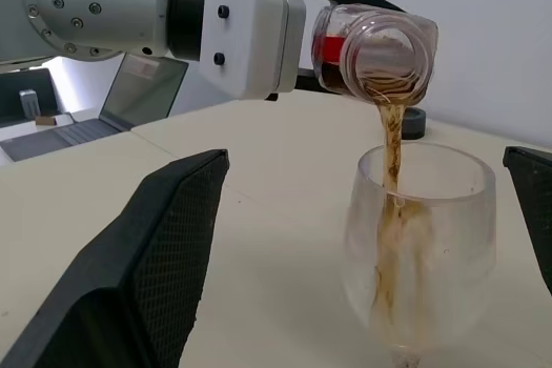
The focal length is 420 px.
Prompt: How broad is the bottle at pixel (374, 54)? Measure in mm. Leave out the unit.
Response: 51

